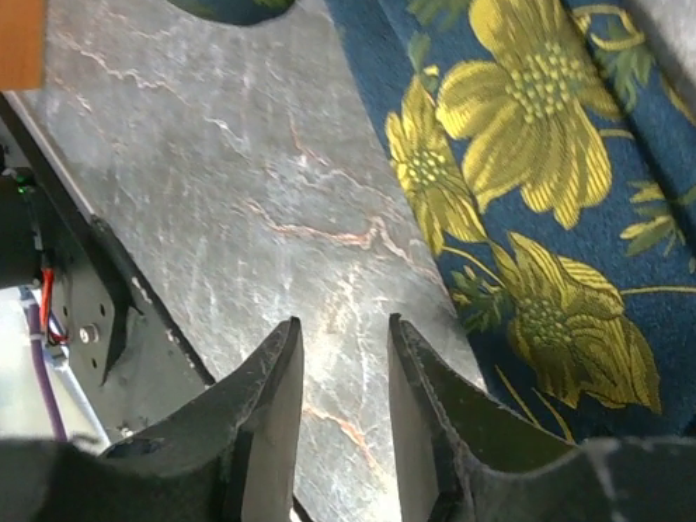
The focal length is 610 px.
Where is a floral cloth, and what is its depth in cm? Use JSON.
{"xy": [648, 331], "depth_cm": 10.0}
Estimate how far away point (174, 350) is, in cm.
26.5
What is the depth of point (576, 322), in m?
0.109
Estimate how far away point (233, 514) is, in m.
0.063
